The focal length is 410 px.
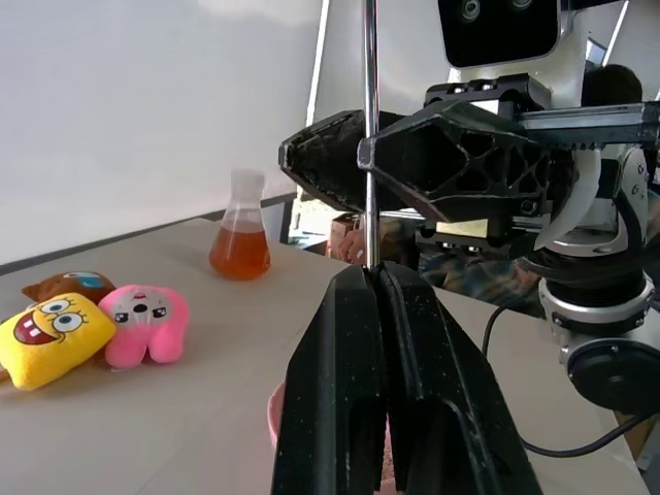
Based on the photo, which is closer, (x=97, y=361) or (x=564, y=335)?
(x=564, y=335)

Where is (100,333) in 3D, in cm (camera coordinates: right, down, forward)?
(-22.4, 8.0, 39.6)

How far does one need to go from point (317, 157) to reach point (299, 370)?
0.195ft

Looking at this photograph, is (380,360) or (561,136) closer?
(380,360)

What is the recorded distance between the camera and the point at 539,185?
0.115m

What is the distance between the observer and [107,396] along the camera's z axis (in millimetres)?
374

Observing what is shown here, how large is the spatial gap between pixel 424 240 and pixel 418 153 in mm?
54

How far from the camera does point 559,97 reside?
0.135 meters

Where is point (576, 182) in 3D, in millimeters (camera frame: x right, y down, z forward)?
(82, -23, 136)

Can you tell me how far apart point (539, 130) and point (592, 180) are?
0.035m

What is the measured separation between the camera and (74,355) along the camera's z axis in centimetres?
38.0

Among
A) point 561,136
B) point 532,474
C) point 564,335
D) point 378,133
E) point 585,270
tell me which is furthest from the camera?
point 564,335

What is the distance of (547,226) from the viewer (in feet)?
0.455

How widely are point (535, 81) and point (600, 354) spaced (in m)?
0.213

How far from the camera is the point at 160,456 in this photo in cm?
32.4

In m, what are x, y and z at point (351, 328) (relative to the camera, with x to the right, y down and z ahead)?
(0.003, 0.013, 0.068)

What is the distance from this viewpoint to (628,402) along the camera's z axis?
10.41 inches

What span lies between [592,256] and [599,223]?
2.6 centimetres

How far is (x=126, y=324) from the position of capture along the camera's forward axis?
0.418m

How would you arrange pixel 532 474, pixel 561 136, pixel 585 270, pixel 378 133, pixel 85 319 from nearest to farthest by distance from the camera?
pixel 532 474, pixel 378 133, pixel 561 136, pixel 585 270, pixel 85 319

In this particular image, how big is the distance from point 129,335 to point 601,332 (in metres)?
0.411

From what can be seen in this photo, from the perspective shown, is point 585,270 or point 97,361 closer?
point 585,270

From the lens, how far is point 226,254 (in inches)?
24.69
